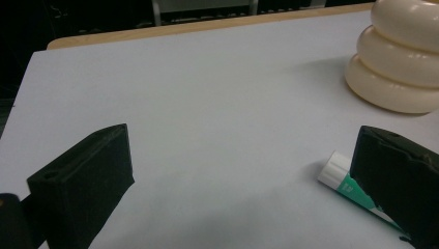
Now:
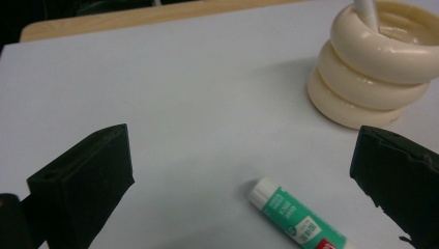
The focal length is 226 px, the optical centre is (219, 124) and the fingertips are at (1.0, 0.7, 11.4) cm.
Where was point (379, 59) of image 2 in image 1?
[437, 28]
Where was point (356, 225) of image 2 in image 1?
out of view
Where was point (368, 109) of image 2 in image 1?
[424, 88]
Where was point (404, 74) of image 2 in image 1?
out of view
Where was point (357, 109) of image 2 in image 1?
[410, 90]
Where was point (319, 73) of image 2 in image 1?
[360, 59]
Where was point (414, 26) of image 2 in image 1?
out of view
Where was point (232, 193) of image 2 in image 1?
[296, 176]
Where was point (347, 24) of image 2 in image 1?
[392, 1]
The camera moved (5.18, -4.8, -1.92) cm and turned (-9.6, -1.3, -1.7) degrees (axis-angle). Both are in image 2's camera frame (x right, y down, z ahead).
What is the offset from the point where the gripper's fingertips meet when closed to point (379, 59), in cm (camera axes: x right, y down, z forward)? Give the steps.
In image 1: (437, 28)
Lens distortion: small
Without the rotation = (437, 28) rotated by (9.6, 1.3, 1.7) degrees = (472, -16)
Parallax in x = 472 - 379 = 93 px
Pixels from centre = 472 - 219 = 253 px
Depth = (focal length * move right - pixels from centre * move ahead) / parallax = (226 * 5.18 - 253 * (-1.92)) / 93 = (1170.68 - (-485.76)) / 93 = 1656.44 / 93 = 17.8 cm
Right of the camera ≈ 12.8 cm
Down from the camera ≈ -5.2 cm
From the fingertips = (right, down, depth) - fingertips = (12.8, -5.2, 17.8) - (1.0, 0.7, 11.4) = (11.8, -5.9, 6.4) cm
Would the fingertips close on that exact spot? no
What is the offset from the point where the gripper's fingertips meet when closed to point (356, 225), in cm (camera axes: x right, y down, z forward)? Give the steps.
In image 1: out of view, so can't triangulate
Estimated depth ≈ 18.3 cm
Right of the camera ≈ 11.3 cm
Down from the camera ≈ 8.3 cm
From the fingertips = (right, down, depth) - fingertips = (11.3, 8.3, 18.3) - (1.0, 0.7, 11.4) = (10.3, 7.6, 6.9) cm
Would the fingertips close on that exact spot? no
